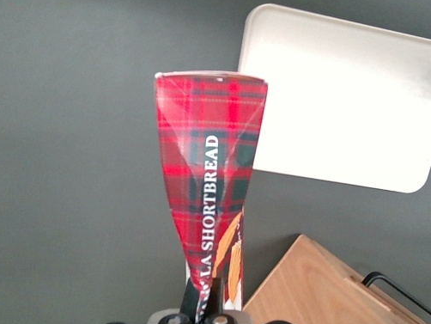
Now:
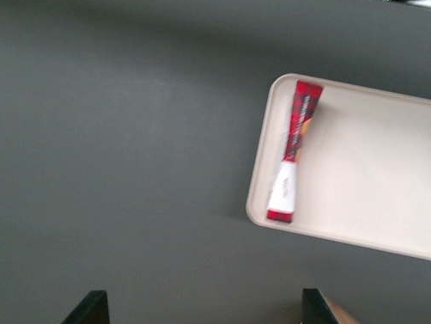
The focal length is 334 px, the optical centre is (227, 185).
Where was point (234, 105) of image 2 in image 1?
[208, 39]
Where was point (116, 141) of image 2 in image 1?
[78, 82]
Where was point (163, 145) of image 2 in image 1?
[132, 85]
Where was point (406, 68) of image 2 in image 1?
out of view
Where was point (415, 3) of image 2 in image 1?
out of view
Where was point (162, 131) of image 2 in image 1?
[130, 69]
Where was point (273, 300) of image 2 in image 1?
[253, 240]
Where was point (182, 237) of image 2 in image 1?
[159, 183]
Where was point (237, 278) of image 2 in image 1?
hidden
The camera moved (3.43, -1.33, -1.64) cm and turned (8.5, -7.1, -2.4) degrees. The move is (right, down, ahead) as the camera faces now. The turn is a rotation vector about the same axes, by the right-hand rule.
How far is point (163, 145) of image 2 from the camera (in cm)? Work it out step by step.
Same point in image 1: (132, 85)
Lens distortion: small
Without the rotation = (132, 85) rotated by (-8.5, 7.1, 2.4) degrees = (181, 136)
Shift in x = 181 − 163 = 18 px
Pixels from centre = 181 − 227 = -46 px
Depth = (focal length × move right − pixels from centre × move ahead) ÷ shift = (334 × 3.43 − (-46) × (-1.64)) ÷ 18 = (1145.62 − 75.44) ÷ 18 = 1070.18 ÷ 18 = 59.5 cm
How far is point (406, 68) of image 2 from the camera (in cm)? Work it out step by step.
Same point in image 1: out of view, so can't triangulate
Estimated depth ≈ 55.9 cm
